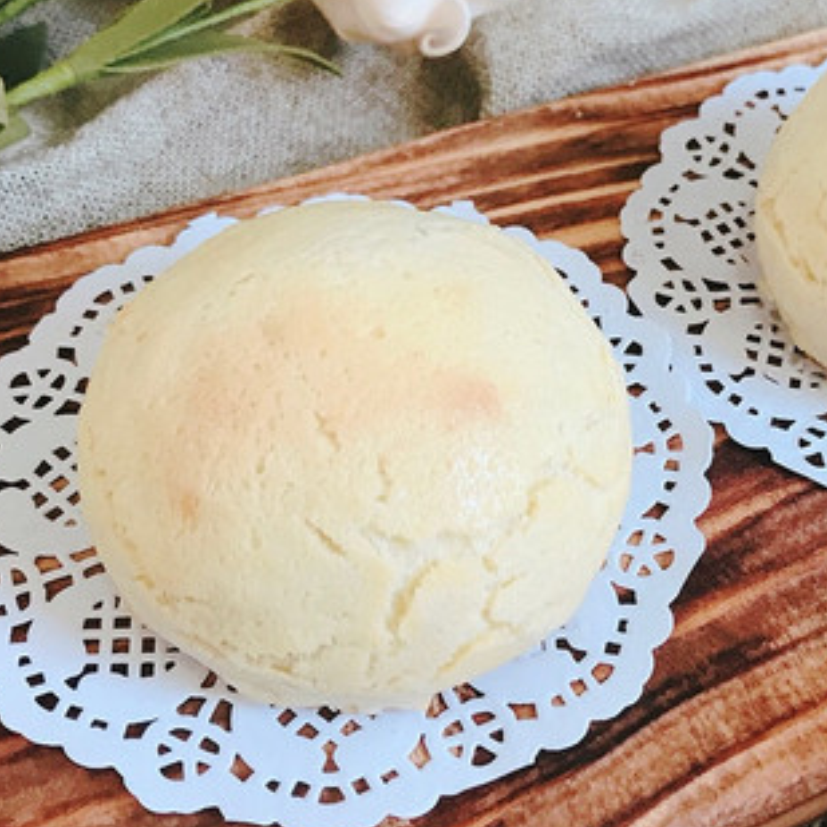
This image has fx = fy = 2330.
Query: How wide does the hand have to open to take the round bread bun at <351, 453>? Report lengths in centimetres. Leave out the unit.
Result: 8.1
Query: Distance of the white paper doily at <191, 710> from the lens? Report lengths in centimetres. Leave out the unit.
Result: 35.5
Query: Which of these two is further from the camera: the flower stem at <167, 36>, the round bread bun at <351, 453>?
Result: flower stem
